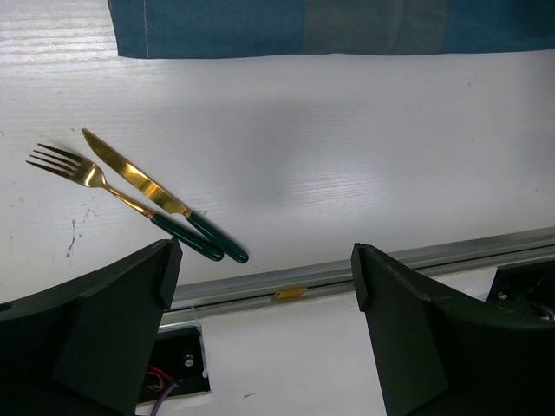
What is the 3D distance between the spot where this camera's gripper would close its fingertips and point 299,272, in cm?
25.9

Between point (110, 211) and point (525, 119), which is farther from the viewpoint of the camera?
point (525, 119)

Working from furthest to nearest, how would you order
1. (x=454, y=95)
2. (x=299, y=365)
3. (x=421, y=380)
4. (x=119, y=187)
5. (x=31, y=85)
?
(x=299, y=365) > (x=454, y=95) > (x=119, y=187) > (x=31, y=85) > (x=421, y=380)

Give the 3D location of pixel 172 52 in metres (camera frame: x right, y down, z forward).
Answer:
(-0.084, -0.126, 0.269)

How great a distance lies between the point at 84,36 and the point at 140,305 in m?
0.240

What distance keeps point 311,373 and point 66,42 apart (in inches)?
18.23

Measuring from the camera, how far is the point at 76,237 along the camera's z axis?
319 mm

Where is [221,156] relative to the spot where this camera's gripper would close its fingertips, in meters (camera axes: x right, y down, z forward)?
(-0.047, -0.068, 0.172)

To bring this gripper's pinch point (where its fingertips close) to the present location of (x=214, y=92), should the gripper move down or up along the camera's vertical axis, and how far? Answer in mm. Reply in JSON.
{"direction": "up", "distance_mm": 120}

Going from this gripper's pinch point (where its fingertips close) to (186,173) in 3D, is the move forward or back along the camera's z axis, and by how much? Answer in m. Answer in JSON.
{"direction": "forward", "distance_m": 0.171}

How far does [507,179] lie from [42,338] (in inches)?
19.25

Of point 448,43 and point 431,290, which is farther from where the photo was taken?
point 448,43

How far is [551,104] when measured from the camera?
389 millimetres

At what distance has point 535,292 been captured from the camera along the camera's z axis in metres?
0.501

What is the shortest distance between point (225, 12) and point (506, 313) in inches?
10.92

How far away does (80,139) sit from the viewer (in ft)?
0.938

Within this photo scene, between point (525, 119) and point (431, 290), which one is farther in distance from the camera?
point (525, 119)

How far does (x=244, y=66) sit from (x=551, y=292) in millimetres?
521

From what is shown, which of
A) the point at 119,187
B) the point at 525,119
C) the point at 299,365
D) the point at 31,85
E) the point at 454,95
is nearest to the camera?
the point at 31,85

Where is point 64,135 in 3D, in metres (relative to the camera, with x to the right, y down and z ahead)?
(-0.178, -0.063, 0.282)

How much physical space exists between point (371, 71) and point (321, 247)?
0.192m

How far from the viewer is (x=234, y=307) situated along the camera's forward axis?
39.6 cm

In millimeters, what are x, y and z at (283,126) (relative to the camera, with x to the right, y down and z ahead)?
(5, -80, 324)

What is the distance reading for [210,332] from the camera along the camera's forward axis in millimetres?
398

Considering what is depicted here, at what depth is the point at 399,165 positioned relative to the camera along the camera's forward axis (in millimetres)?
372

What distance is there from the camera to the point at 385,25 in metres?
0.297

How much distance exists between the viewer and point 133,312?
0.364 feet
